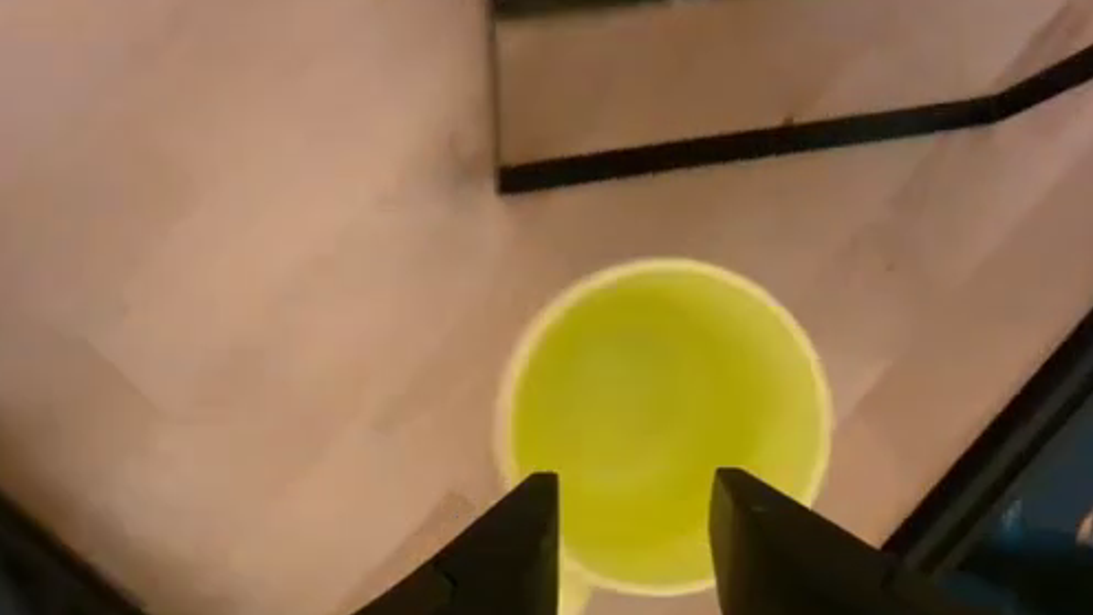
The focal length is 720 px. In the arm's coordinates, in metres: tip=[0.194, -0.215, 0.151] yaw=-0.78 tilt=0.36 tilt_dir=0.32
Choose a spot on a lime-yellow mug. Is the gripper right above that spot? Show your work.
Lime-yellow mug: at (666, 389)
Spot straight below the gripper: (509, 414)
Offset right in the picture ≈ 0.055 m
Offset up in the picture ≈ 0.010 m
Picture right, in the arm's axes = (cos(yaw), sin(yaw)) = (cos(-0.78), sin(-0.78)) = (0.711, -0.703)
Picture up, in the arm's axes = (-sin(yaw), cos(yaw)) = (0.703, 0.711)
Move = offset right · picture right + offset up · picture up = 0.055 · (0.711, -0.703) + 0.010 · (0.703, 0.711) = (0.046, -0.032) m
Target = tip + move = (0.194, -0.215) + (0.046, -0.032) = (0.240, -0.247) m
Length of the move = √(0.046² + (-0.032)²) = 0.056 m
Lined up (within 0.02 m)? 0.056 ≥ 0.02, so no
